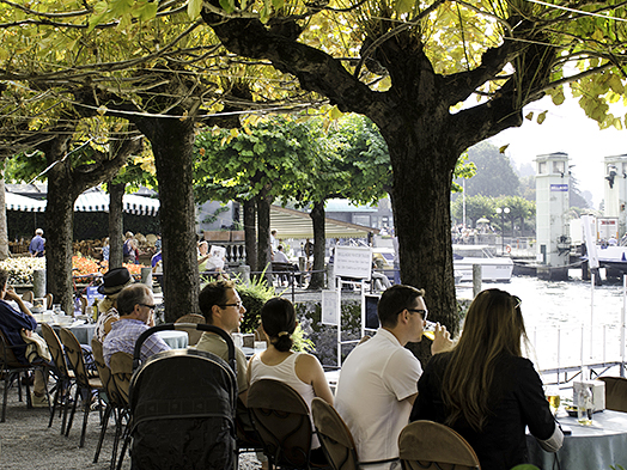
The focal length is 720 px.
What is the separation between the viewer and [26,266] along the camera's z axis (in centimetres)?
1689

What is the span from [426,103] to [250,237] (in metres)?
15.5

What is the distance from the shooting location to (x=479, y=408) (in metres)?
3.05

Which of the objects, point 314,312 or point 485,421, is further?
point 314,312

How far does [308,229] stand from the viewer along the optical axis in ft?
80.7

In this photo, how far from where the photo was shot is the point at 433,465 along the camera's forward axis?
2.98 meters

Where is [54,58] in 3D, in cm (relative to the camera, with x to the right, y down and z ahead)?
(-255, -174, 712)

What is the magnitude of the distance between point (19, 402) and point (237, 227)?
3082 cm

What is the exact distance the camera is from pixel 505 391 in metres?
3.03

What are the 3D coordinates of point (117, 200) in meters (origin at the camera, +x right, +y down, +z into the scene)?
(-4.52, -0.80, 16.71)

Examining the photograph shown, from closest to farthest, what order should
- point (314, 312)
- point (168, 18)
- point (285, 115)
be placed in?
point (168, 18), point (285, 115), point (314, 312)

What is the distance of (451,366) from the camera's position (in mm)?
3174

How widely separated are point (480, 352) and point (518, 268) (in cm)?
5971

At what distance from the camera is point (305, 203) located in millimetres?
24195

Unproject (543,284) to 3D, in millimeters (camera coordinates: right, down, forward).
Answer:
(16493, 3510, 51220)

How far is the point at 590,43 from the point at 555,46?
21 centimetres

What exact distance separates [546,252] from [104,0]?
2276 inches

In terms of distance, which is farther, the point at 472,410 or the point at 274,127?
the point at 274,127

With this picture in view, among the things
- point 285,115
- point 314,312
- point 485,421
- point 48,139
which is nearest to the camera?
point 485,421

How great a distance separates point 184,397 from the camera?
341 cm

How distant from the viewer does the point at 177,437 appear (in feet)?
11.2

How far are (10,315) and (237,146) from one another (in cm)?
1060

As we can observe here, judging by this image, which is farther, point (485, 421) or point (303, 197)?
point (303, 197)
